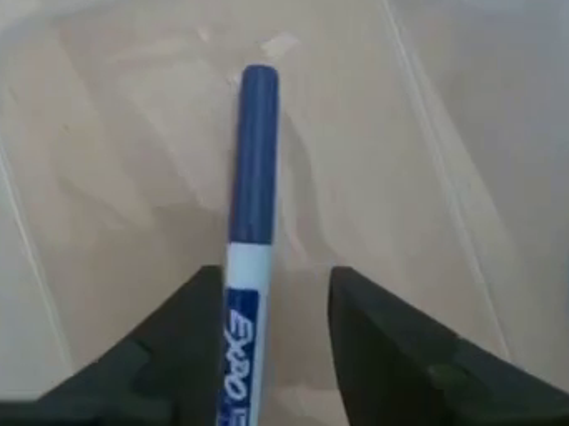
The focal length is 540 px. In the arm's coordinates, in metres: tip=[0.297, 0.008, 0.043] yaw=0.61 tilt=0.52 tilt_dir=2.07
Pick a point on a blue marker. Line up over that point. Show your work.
Blue marker: pixel (248, 270)
Going straight down, the gripper lands at: (261, 301)
Offset right in the picture: about -0.003 m
Offset up in the picture: about 0.007 m
Picture right, in the arm's axes = (cos(yaw), sin(yaw)) = (cos(0.61), sin(0.61)) = (0.820, 0.573)
Picture up, in the arm's axes = (-sin(yaw), cos(yaw)) = (-0.573, 0.820)
Move = offset right * picture right + offset up * picture up = -0.003 * (0.820, 0.573) + 0.007 * (-0.573, 0.820) = (-0.006, 0.004) m
Target = tip + move = (0.297, 0.008) + (-0.006, 0.004) = (0.291, 0.012) m
Distance to move = sqrt((-0.006)^2 + 0.004^2) = 0.007 m
Lined up already (within 0.02 m)? 0.007 < 0.02, so yes
